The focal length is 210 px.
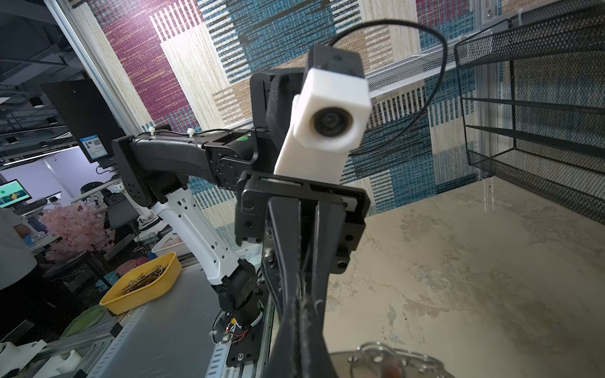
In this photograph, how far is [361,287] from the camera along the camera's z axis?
48.7 cm

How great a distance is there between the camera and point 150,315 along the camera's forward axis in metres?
0.663

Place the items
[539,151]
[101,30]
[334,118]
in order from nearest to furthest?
[334,118]
[539,151]
[101,30]

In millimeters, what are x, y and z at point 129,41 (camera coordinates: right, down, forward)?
(-472, -378, 589)

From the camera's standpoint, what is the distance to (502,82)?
55.3 cm

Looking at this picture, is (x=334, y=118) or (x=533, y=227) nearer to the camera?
(x=334, y=118)

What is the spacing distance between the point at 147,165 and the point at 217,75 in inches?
14.97

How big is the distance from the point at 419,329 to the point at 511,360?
116 millimetres

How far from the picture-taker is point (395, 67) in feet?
1.857

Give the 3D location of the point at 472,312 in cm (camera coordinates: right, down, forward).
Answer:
(29.9, 20.4, 36.6)

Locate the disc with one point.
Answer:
(392,363)

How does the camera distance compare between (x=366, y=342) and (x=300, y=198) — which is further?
(x=366, y=342)

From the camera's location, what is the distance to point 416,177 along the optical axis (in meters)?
0.723

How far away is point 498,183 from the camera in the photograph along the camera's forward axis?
0.619m

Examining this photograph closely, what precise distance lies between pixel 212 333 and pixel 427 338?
46.4 centimetres

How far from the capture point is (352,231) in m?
0.168

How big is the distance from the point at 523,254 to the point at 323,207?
1.699 ft

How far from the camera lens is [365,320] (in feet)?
1.374
